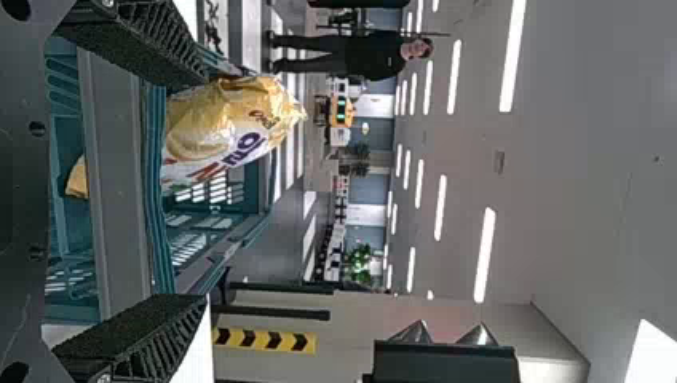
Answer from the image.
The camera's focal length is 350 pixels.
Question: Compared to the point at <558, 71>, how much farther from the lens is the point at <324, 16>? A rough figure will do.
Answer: Roughly 3.2 m.

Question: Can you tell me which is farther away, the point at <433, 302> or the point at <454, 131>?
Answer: The more distant is the point at <454, 131>.

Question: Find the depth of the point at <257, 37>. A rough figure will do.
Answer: Approximately 3.3 m.

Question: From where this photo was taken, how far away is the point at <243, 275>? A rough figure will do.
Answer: The point at <243, 275> sits about 3.3 m away.

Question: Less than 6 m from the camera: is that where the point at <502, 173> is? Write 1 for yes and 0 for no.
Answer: 1

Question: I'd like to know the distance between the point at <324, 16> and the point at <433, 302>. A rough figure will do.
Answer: Looks like 5.2 m.

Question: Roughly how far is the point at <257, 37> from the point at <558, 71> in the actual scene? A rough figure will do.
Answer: Somewhere around 2.7 m.

